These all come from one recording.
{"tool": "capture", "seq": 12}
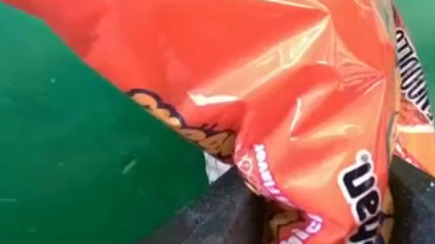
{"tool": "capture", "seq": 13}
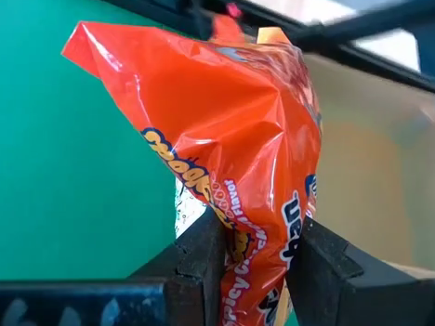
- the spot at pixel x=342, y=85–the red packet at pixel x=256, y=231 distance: 28.1 cm
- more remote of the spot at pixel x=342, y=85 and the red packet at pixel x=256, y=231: The spot at pixel x=342, y=85
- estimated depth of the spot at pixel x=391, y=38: 44.9 cm
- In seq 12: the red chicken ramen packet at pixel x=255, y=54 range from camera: 7.4 cm
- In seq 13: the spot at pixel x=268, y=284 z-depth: 8.2 cm
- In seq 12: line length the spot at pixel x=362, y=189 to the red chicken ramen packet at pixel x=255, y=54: 3.1 cm
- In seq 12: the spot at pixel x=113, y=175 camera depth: 11.9 cm
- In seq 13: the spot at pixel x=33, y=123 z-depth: 26.1 cm
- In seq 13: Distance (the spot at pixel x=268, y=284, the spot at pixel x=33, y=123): 25.7 cm
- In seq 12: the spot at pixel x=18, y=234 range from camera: 11.0 cm
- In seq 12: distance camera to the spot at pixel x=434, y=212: 6.9 cm
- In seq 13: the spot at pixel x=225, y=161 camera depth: 7.4 cm
